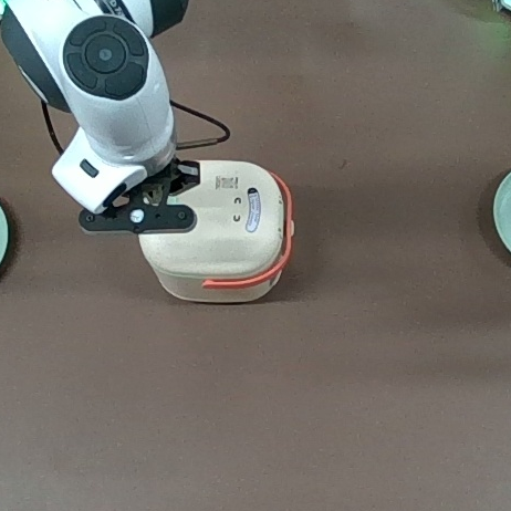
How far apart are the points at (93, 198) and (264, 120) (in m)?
0.57
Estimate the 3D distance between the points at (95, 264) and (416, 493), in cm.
58.5
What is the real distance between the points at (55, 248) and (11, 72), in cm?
34.8
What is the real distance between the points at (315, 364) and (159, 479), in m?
0.28
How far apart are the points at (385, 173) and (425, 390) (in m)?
0.36
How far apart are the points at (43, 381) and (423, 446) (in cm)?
56.0
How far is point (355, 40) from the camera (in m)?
1.28
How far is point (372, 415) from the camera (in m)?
1.05
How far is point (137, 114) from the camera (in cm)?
60.6
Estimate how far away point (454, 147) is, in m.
1.21
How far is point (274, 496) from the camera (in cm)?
101.5
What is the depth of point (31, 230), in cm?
116.8
